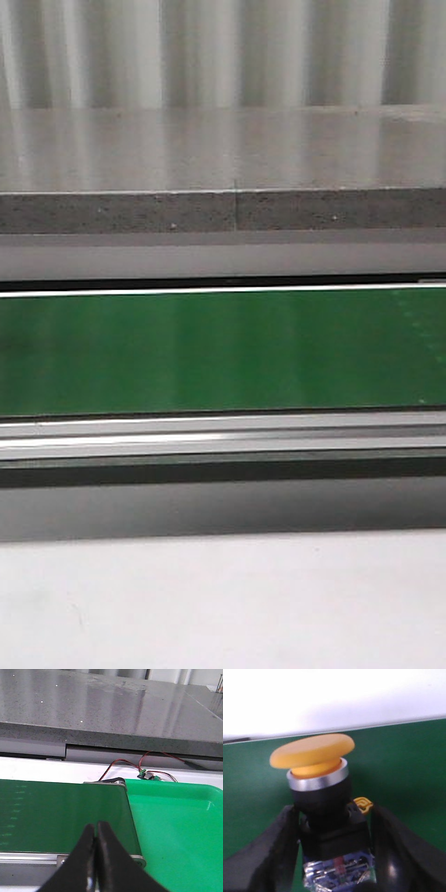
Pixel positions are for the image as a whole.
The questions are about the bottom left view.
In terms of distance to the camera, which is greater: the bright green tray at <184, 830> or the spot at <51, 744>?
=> The spot at <51, 744> is further.
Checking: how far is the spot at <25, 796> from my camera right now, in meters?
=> It's 0.373 m away.
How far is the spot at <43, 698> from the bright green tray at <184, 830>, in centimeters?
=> Looks like 52.3 cm.
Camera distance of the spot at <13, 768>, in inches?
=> Somewhere near 21.2 in.
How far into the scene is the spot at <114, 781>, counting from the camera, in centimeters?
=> 44.7 cm, roughly.
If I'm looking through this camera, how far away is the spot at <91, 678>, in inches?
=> It's 38.3 in away.
